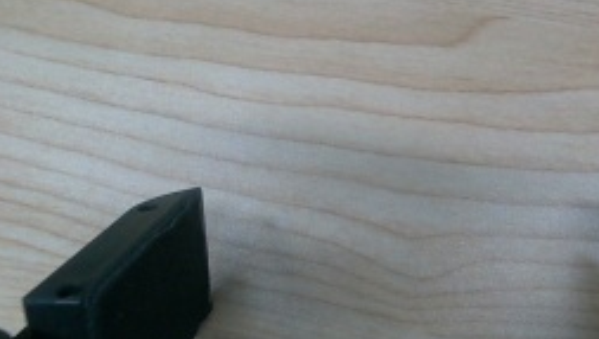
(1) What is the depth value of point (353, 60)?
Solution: 5.1 inches
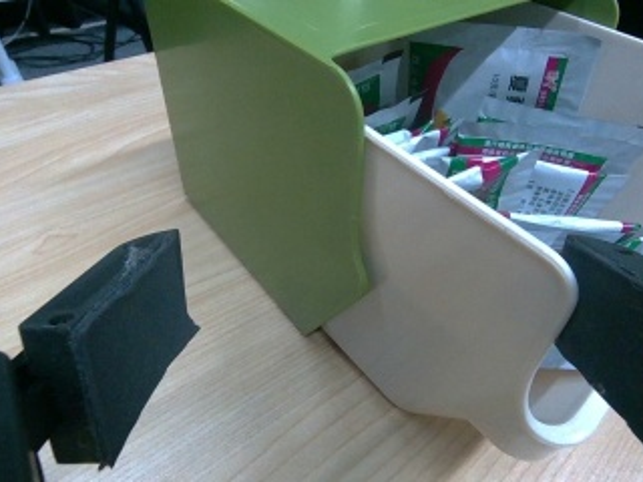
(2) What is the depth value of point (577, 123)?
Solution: 6.9 inches
